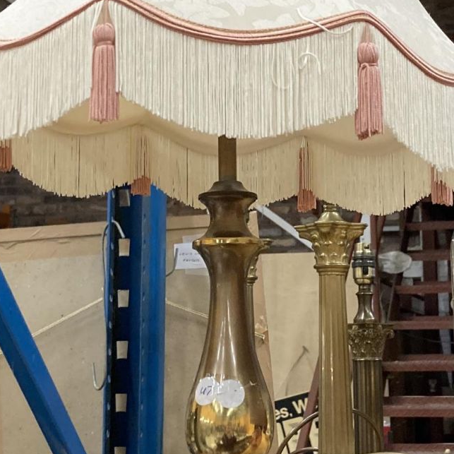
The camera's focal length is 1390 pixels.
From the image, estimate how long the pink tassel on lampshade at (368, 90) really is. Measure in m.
0.066
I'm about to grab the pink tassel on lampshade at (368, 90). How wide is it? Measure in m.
0.015
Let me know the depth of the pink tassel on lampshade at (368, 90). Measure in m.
0.847
